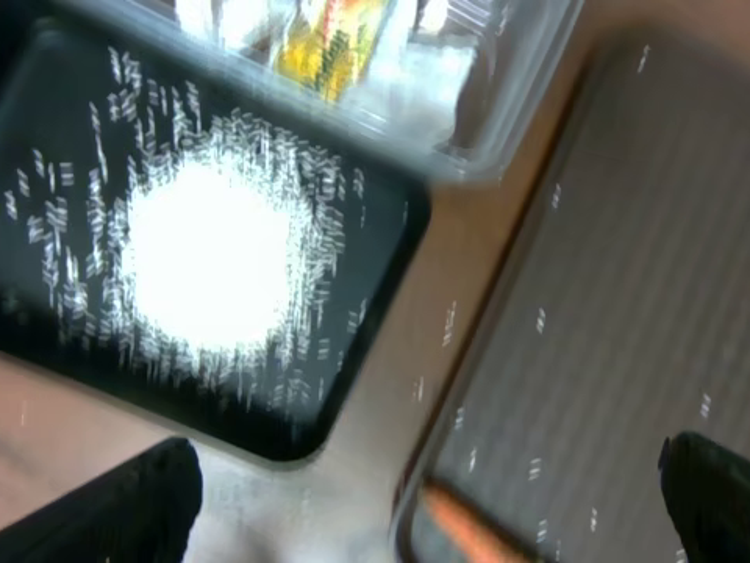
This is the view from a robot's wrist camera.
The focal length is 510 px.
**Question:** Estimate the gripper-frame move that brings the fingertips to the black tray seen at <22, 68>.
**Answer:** 24.3 cm left, 5.5 cm up, 25.6 cm forward

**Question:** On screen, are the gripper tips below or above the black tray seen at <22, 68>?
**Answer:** below

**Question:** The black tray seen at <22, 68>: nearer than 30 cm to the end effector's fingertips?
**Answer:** no

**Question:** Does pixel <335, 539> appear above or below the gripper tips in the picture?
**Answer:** below

